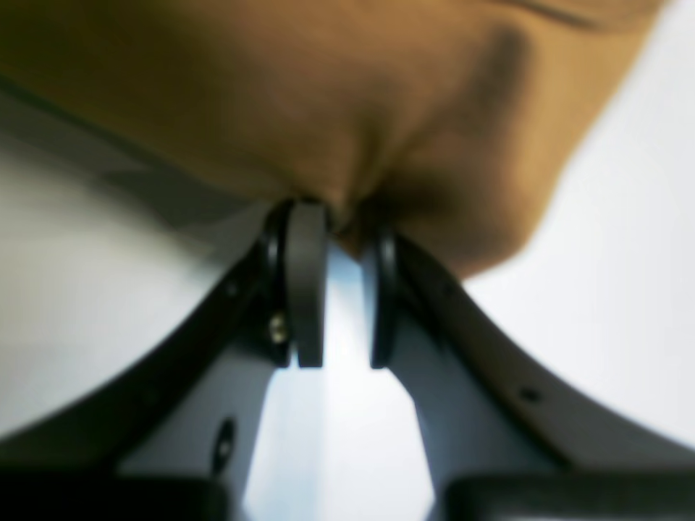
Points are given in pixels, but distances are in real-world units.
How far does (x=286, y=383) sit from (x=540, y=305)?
116mm

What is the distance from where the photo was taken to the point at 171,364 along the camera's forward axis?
6.3 centimetres

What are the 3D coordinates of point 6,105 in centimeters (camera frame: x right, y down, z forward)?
(-10.3, -4.7, 11.7)

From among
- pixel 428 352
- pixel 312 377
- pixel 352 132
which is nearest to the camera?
pixel 428 352

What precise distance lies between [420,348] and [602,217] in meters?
0.14

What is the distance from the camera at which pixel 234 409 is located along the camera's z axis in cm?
7.5

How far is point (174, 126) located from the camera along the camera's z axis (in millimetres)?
111

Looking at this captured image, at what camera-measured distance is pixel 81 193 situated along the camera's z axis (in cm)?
12.7

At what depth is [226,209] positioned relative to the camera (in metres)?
0.14

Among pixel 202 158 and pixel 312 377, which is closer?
pixel 202 158

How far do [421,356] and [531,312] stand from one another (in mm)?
116

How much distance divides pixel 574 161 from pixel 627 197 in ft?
0.11

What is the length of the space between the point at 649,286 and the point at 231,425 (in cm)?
20.1

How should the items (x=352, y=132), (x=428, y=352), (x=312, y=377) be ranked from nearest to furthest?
1. (x=428, y=352)
2. (x=352, y=132)
3. (x=312, y=377)

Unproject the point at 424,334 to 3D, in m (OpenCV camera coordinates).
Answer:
(0.015, 0.015, 0.079)

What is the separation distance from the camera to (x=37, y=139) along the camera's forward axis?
121 mm

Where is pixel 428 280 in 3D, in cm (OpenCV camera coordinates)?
(1.7, 0.4, 8.5)

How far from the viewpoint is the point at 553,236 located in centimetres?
17.0

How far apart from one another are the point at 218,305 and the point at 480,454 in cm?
5.4

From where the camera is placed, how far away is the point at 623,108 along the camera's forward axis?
0.535 feet

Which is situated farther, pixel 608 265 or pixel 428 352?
pixel 608 265

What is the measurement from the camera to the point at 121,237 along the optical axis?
0.435ft

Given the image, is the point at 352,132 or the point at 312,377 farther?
the point at 312,377
